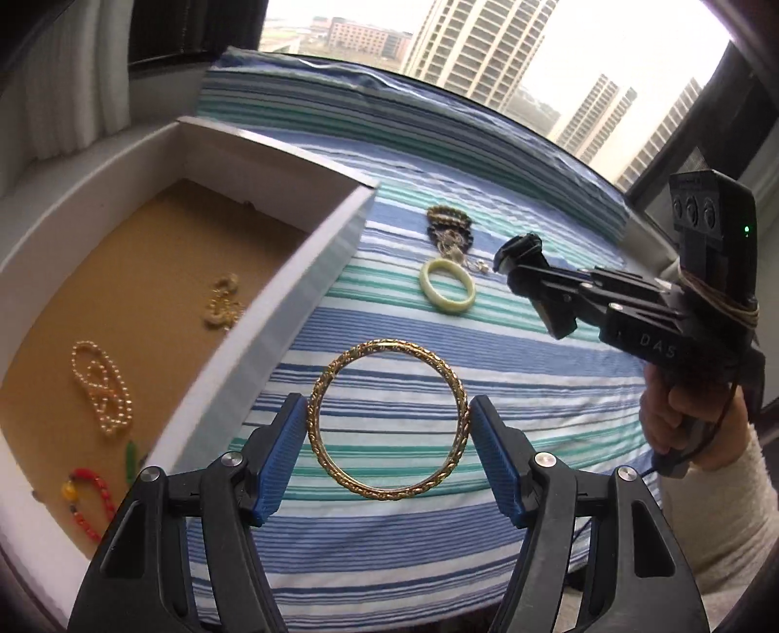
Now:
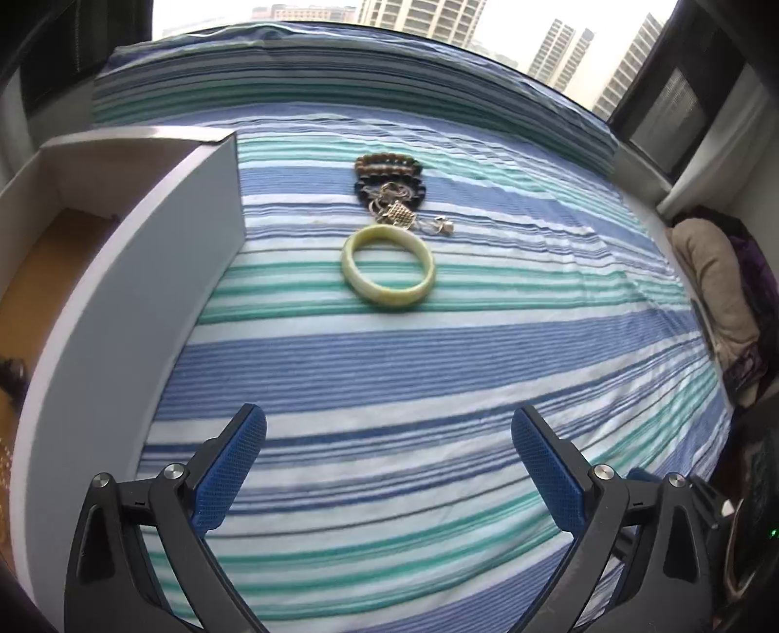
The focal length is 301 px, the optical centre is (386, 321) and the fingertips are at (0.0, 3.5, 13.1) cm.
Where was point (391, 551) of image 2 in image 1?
[432, 455]
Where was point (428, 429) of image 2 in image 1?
[462, 385]
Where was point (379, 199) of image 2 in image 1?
[444, 241]
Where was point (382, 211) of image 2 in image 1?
[445, 250]
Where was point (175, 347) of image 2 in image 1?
[313, 305]
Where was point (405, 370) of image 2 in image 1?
[452, 348]
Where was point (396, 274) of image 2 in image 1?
[451, 292]
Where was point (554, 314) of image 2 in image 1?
[546, 337]
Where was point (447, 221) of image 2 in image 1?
[485, 264]
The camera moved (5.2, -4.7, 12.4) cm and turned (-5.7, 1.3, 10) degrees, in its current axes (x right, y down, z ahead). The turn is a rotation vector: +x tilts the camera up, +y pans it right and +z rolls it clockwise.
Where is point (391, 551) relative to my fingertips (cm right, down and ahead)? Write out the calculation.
In image 1: (432, 455)
Lens distortion: too large to triangulate
Depth ≈ 13.7 cm
Right of the camera ≈ 0.3 cm
Down from the camera ≈ 13.4 cm
Offset = (right, down, depth) - fingertips = (0.3, 13.4, 13.7) - (0.0, 3.5, 13.1) = (0.3, 9.9, 0.6) cm
If I closed now, would that point be between the fingertips? no
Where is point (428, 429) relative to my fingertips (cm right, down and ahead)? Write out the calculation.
In image 1: (462, 385)
Lens distortion: small
Without the rotation = (462, 385) rotated by (5.7, -1.3, -10) degrees = (461, 341)
Shift in y = 341 - 429 = -88 px
Pixels from centre = 341 - 321 = 20 px
Depth = (focal length · move down - pixels from centre · move ahead) / shift = (301 · (-4.7) - 20 · 12.4) / (-88) = (-1414.7 - 248) / (-88) = -1662.7 / (-88) = 18.9 cm
Right of the camera ≈ 2.8 cm
Down from the camera ≈ 7.2 cm
Offset = (right, down, depth) - fingertips = (2.8, 7.2, 18.9) - (0.0, 3.5, 13.1) = (2.8, 3.7, 5.8) cm
If I closed now, would that point be between the fingertips? no
